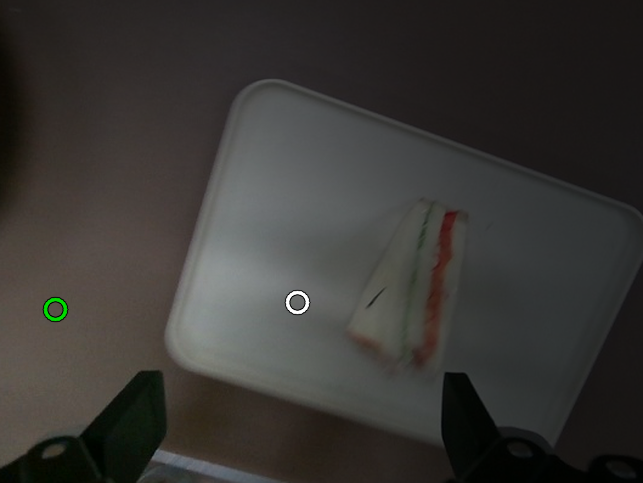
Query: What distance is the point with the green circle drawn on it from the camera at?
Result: 43.8 centimeters
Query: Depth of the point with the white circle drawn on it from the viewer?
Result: 42.7 centimeters
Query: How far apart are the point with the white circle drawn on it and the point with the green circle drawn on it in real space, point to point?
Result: 22.0 centimeters
